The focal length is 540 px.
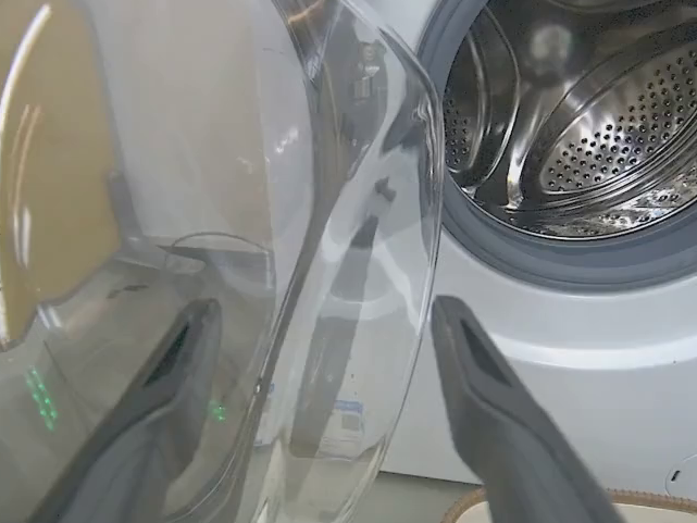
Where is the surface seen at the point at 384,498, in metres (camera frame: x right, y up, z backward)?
(0.044, -0.303, -0.667)

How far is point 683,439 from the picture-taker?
1.833ft

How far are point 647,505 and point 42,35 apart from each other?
0.587 m

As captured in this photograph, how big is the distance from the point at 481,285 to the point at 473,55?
40.0 cm

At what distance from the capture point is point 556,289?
1.709 ft

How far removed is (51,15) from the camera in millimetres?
165

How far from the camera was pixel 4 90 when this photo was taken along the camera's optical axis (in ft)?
0.514

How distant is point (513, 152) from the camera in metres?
0.835

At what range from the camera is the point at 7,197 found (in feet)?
0.521

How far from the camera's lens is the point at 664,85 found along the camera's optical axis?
74.3 centimetres

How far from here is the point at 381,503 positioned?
0.662 m

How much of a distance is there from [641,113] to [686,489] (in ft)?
1.657

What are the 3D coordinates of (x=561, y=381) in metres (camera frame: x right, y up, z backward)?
(0.219, -0.124, -0.549)

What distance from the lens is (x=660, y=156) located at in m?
0.770

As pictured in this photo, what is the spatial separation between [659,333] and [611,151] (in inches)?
15.05

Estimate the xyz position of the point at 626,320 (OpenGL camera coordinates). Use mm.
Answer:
(270, -58, -521)
